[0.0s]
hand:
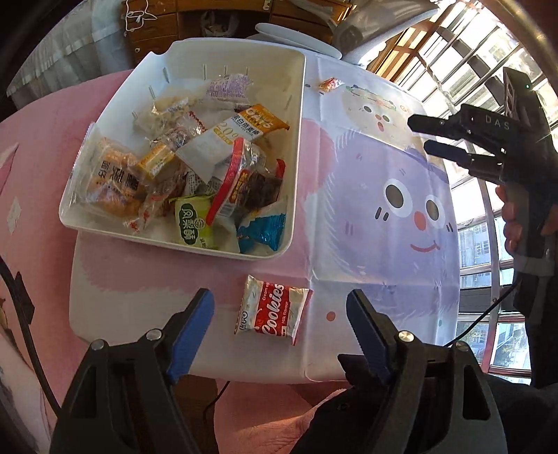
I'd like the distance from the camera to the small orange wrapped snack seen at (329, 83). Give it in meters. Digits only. 0.32
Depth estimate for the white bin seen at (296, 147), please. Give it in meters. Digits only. 0.19
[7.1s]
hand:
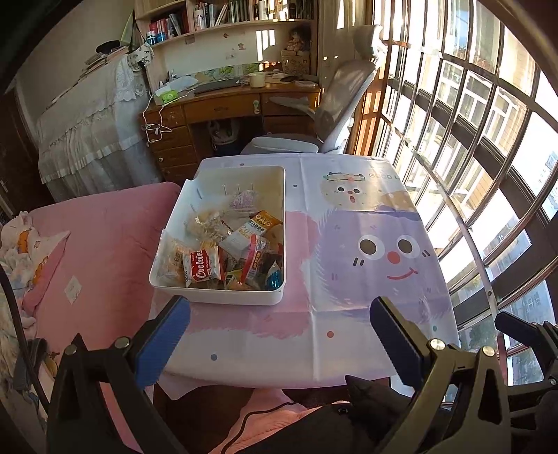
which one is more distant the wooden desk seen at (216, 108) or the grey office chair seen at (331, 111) wooden desk
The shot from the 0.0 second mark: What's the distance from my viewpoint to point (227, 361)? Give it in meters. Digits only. 0.22
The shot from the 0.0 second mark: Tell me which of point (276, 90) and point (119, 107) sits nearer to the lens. point (119, 107)
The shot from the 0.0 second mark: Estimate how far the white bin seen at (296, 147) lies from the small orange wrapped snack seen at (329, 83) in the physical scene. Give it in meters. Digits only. 0.26
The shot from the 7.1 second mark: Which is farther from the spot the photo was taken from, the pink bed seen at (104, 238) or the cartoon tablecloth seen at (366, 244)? pink bed
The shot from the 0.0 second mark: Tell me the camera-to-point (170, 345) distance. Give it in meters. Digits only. 0.07
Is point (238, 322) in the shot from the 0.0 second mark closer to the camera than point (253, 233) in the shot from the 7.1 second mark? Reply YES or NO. YES
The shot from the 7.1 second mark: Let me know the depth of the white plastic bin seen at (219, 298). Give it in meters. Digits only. 0.35
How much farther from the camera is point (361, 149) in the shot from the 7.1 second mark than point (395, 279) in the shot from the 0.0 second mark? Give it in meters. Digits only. 0.75
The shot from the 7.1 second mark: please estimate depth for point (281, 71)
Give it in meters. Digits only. 1.27
